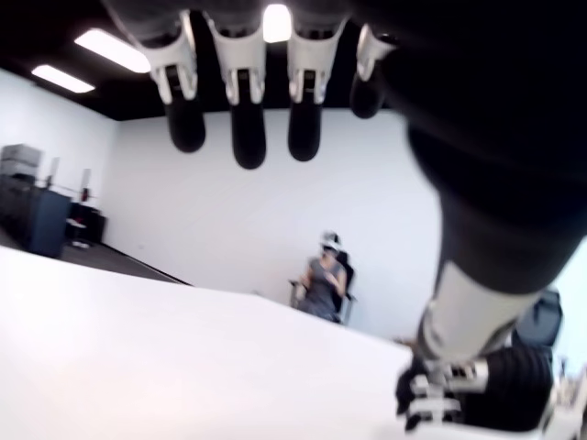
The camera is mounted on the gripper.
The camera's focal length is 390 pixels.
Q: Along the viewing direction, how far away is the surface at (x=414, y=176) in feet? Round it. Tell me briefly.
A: Approximately 13 feet.
